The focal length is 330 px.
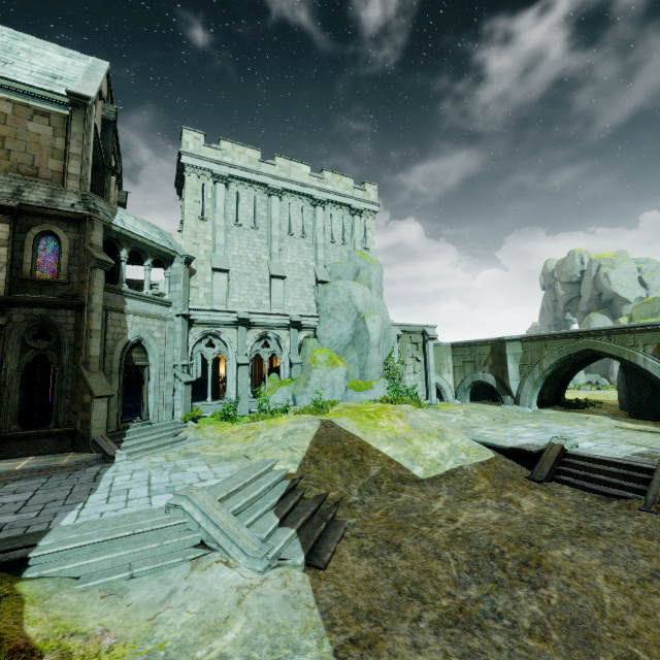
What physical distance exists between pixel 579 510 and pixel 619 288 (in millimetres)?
48001

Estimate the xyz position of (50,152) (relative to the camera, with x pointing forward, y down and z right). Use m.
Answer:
(13.87, -7.48, -11.77)

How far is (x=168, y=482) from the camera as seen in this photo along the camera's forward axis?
9.34 meters

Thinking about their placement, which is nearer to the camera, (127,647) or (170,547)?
(127,647)

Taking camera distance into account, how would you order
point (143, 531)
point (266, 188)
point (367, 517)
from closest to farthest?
point (143, 531) < point (367, 517) < point (266, 188)

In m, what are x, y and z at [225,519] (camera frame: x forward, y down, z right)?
(7.09, 4.07, -2.25)

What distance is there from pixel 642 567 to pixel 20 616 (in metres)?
10.8

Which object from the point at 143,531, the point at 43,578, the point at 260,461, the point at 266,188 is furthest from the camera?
the point at 266,188

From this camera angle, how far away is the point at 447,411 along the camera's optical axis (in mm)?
19094

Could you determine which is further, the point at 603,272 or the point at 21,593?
the point at 603,272

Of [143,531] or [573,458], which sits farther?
[573,458]

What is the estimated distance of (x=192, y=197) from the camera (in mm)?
19094

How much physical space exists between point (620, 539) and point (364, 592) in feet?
19.8

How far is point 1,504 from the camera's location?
7.95 meters

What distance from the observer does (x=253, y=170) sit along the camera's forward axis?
20719mm

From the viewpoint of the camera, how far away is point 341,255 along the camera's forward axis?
2352cm

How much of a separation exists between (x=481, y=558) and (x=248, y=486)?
19.4ft

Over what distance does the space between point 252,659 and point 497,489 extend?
8658mm

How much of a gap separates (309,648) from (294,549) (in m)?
2.48

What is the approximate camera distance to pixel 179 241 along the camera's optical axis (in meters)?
18.5

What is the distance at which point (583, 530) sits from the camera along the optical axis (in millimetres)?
7848

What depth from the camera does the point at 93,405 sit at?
39.3ft

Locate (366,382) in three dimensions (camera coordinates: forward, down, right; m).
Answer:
(19.95, 3.15, 2.21)
